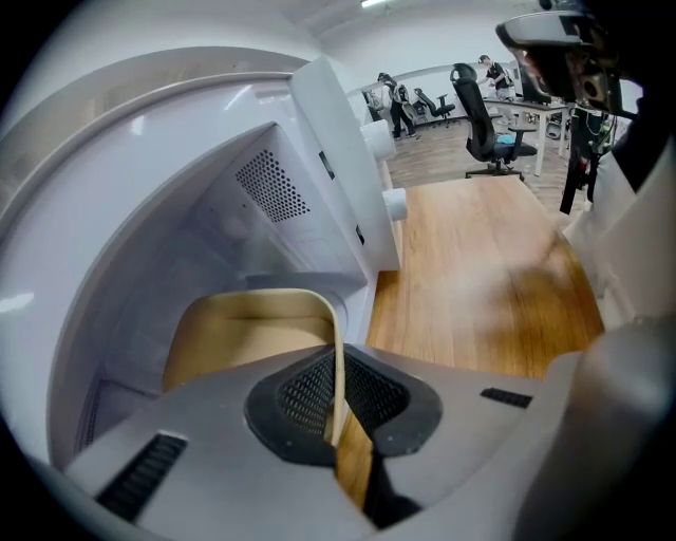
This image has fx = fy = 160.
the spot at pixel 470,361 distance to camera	4.9 in
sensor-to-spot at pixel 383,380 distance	2.5 in
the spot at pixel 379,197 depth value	5.8 in
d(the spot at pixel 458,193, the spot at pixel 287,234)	13.8 in
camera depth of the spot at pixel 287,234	6.2 in
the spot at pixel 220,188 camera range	4.9 in
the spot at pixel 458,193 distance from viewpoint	10.7 in
